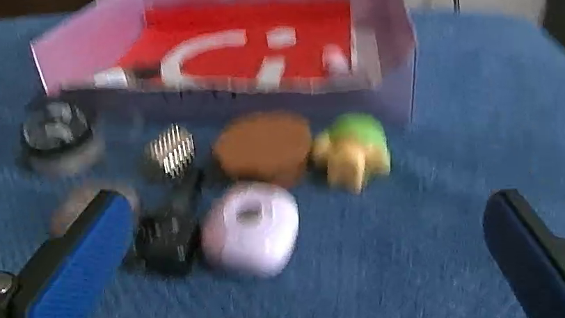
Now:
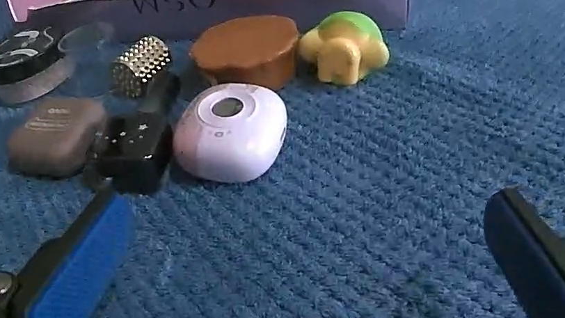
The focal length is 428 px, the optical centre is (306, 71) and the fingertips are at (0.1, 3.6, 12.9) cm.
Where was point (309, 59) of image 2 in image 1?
[320, 165]
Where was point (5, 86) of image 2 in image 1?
[41, 160]
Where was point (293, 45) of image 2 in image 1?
[306, 152]
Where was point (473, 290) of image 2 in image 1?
out of view
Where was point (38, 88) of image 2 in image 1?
[72, 166]
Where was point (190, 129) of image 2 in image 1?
[216, 231]
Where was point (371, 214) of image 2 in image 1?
[365, 307]
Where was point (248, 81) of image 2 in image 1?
[266, 180]
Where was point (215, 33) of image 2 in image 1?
[237, 134]
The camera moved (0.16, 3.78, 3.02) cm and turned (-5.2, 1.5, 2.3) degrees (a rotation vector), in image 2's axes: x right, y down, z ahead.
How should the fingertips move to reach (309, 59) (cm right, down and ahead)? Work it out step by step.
In image 1: (320, 165)
Lens distortion: small
Corrected for the turn = (320, 165) rotated by (5.2, -1.5, -2.3) degrees = (312, 125)
Parallax in y = 125 − 59 = 66 px
Pixels from centre = 125 − 71 = 54 px
Depth = (focal length × move down − pixels from centre × move ahead) ÷ parallax = (428 × 3.78 − 54 × 3.02) ÷ 66 = (1617.84 − 163.08) ÷ 66 = 1454.76 ÷ 66 = 22.0 cm
Right of the camera = (x − centre x) × depth ÷ focal length = (309 − 306) × 22.0 ÷ 428 = 0.2 cm
Down from the camera = (y − centre y) × depth ÷ focal length = (59 − 71) × 22.0 ÷ 428 = -0.6 cm
Offset = (right, down, depth) − fingertips = (0.2, -0.6, 22.0) − (0.1, 3.6, 12.9) = (0.1, -4.2, 9.1) cm
Would the fingertips close on that exact spot? no
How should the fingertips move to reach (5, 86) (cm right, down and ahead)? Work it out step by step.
In image 1: (41, 160)
Lens distortion: too large to triangulate
Depth by eye ≈ 22.3 cm
Right of the camera ≈ -19.1 cm
Down from the camera ≈ 1.0 cm
Offset = (right, down, depth) − fingertips = (-19.1, 1.0, 22.3) − (0.1, 3.6, 12.9) = (-19.2, -2.6, 9.4) cm
Would the fingertips close on that exact spot? no
